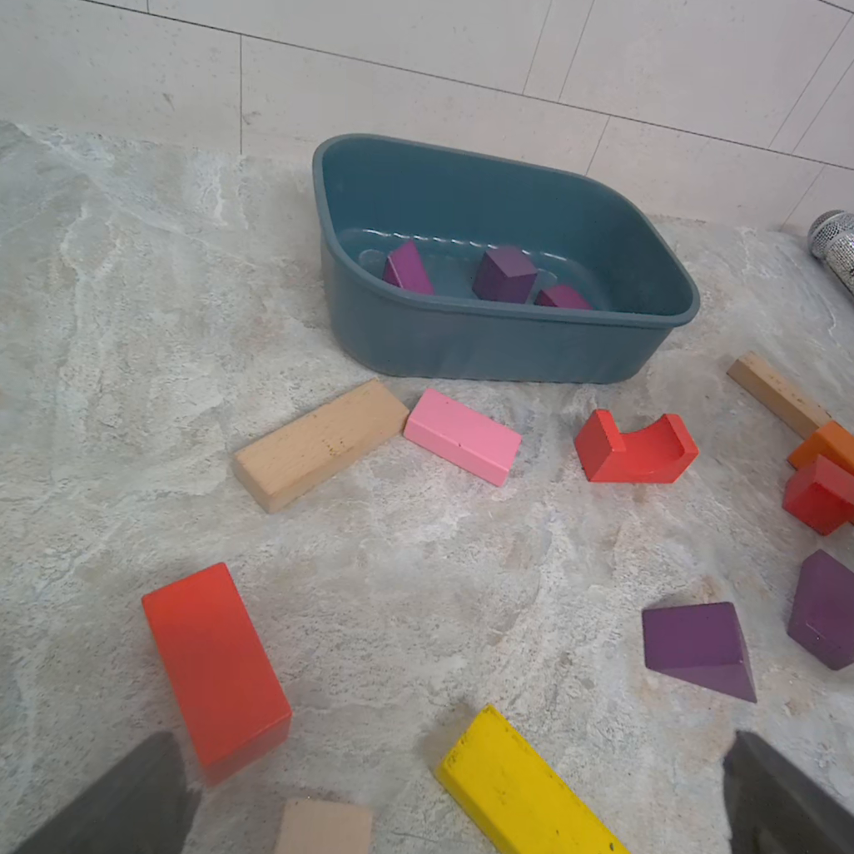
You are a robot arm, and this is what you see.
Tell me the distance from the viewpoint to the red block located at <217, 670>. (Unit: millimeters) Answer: The depth of the red block located at <217, 670> is 195 mm.
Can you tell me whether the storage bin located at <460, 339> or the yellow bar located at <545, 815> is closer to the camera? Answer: Comparing the storage bin located at <460, 339> and the yellow bar located at <545, 815>, the smaller distance from the camera belongs to the yellow bar.
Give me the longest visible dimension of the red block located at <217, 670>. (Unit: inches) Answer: The longest visible dimension of the red block located at <217, 670> is 2.5 in.
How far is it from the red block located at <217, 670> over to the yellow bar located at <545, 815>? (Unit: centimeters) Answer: distance from the red block located at <217, 670> to the yellow bar located at <545, 815> is roughly 12.8 cm
